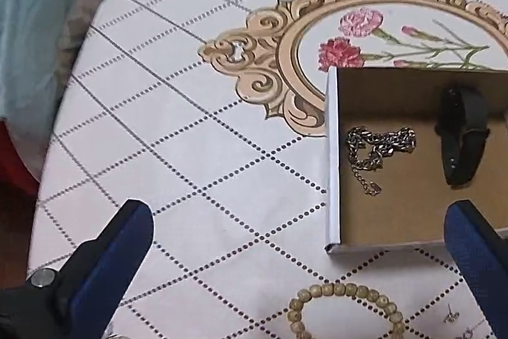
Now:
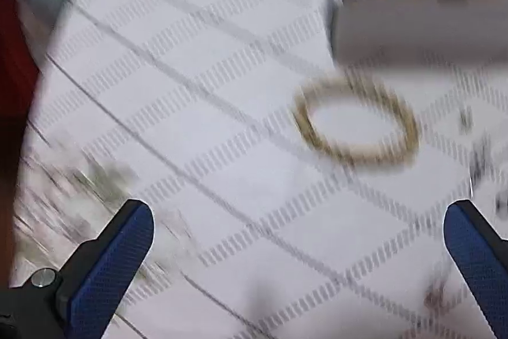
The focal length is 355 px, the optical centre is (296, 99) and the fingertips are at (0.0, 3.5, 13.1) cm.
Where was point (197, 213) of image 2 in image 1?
out of view
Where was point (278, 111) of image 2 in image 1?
[271, 308]
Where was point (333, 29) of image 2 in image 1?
[330, 249]
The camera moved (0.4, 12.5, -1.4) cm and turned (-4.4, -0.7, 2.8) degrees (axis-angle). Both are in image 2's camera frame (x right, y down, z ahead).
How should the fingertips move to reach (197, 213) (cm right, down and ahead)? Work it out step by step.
In image 1: out of view, so can't triangulate
Depth by eye ~ 22.2 cm
Right of the camera ~ -6.6 cm
Down from the camera ~ 7.7 cm
From the fingertips = (right, down, depth) - fingertips = (-6.6, 7.7, 22.2) - (0.0, 3.5, 13.1) = (-6.6, 4.2, 9.1) cm
Would closing now pinch that exact spot? no
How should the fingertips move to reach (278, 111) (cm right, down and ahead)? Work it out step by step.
In image 1: (271, 308)
Lens distortion: too large to triangulate
Depth by eye ~ 25.1 cm
Right of the camera = (x - centre x) * depth / focal length = (278 - 296) * 25.1 / 355 = -1.3 cm
Down from the camera = (y - centre y) * depth / focal length = (111 - 99) * 25.1 / 355 = 0.8 cm
From the fingertips = (right, down, depth) - fingertips = (-1.3, 0.8, 25.1) - (0.0, 3.5, 13.1) = (-1.3, -2.7, 12.0) cm
Would closing now pinch that exact spot? no
